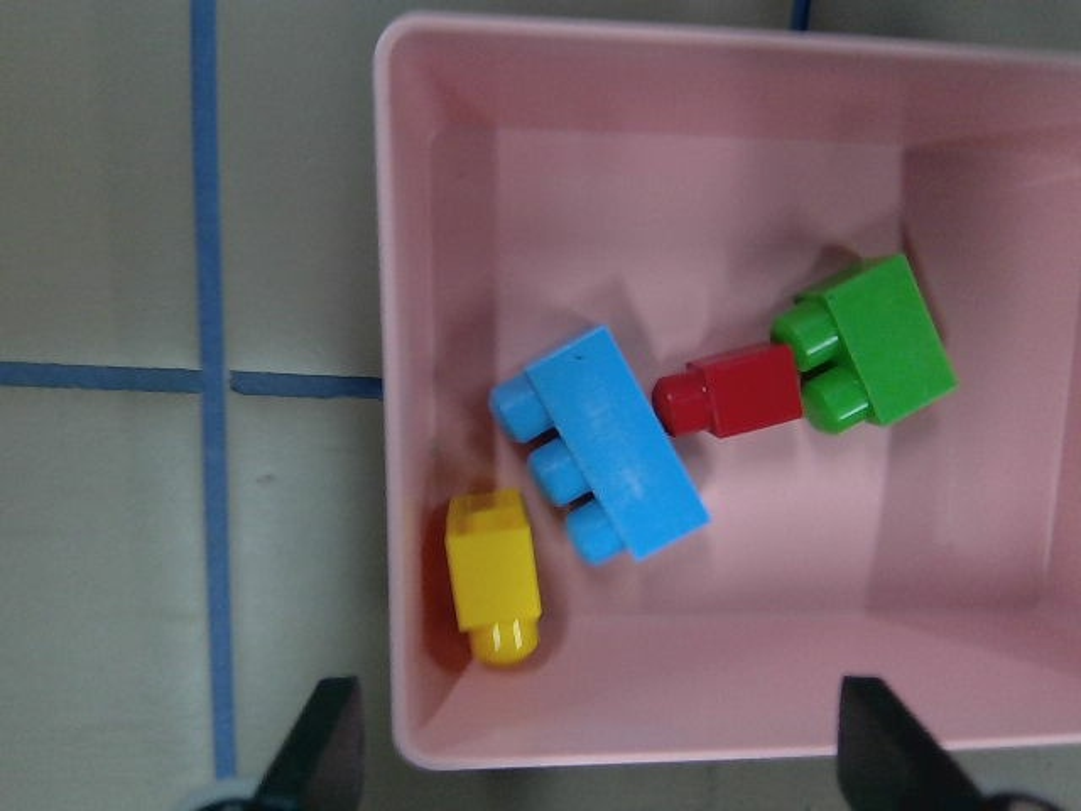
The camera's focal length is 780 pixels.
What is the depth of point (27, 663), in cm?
34.6
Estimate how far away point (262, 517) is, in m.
0.346
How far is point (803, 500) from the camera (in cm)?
36.7
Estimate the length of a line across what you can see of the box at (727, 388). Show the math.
True span ≈ 23.8 cm
Endpoints: (727, 34), (727, 757)
Apparent span = 757 - 34 = 723 px
